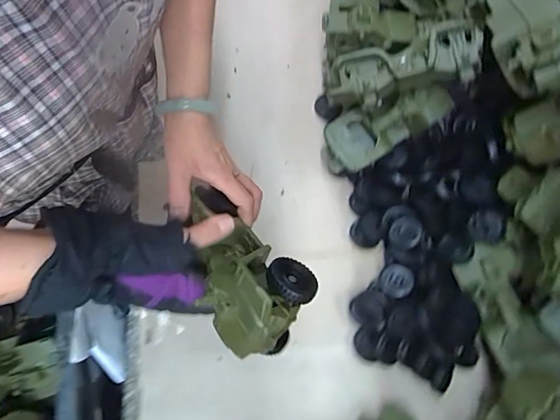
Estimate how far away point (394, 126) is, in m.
0.51
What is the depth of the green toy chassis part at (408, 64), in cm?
48.7
